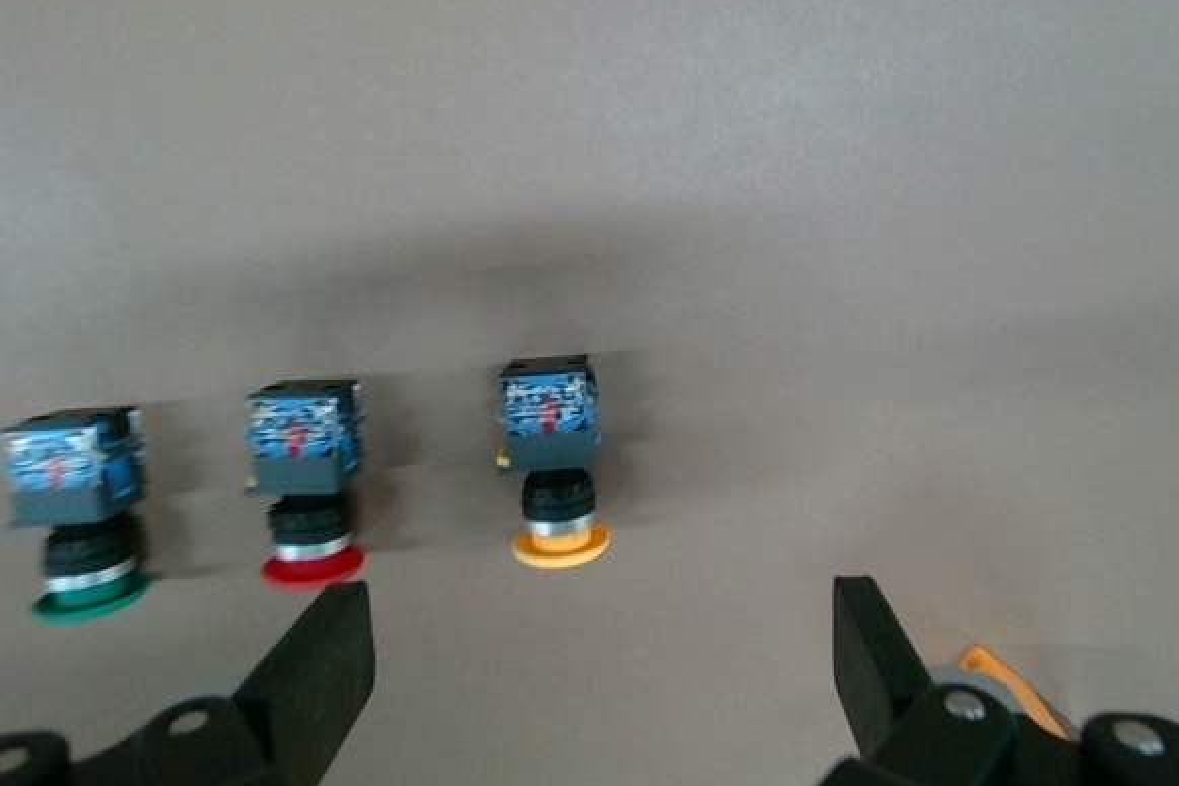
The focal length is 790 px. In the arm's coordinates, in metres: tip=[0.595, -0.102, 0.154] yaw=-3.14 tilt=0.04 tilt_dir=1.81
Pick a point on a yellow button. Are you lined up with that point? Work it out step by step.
Yellow button: pixel (555, 466)
Where the gripper would land: (620, 388)
Error right in the image ≈ -0.025 m
Error up in the image ≈ -0.023 m
Image right, in the arm's axes = (cos(yaw), sin(yaw)) = (cos(-3.14), sin(-3.14)) = (-1.000, -0.002)
Image up, in the arm's axes = (-sin(yaw), cos(yaw)) = (0.002, -1.000)
Move = error right × image right + error up × image up = -0.025 × (-1.000, -0.002) + (-0.023) × (0.002, -1.000) = (0.025, 0.023) m
Target = tip + move = (0.595, -0.102) + (0.025, 0.023) = (0.620, -0.079) m
Length of the move = √(0.025² + 0.023²) = 0.034 m
Lined up (within 0.02 m)? 0.034 ≥ 0.02, so no
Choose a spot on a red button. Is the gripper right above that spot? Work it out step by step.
Red button: pixel (305, 486)
Where the gripper would land: (620, 388)
Error right in the image ≈ -0.122 m
Error up in the image ≈ -0.030 m
Image right, in the arm's axes = (cos(yaw), sin(yaw)) = (cos(-3.14), sin(-3.14)) = (-1.000, -0.002)
Image up, in the arm's axes = (-sin(yaw), cos(yaw)) = (0.002, -1.000)
Move = error right × image right + error up × image up = -0.122 × (-1.000, -0.002) + (-0.030) × (0.002, -1.000) = (0.122, 0.030) m
Target = tip + move = (0.595, -0.102) + (0.122, 0.030) = (0.717, -0.072) m
Length of the move = √(0.122² + 0.030²) = 0.126 m
Lined up (within 0.02 m)? 0.126 ≥ 0.02, so no
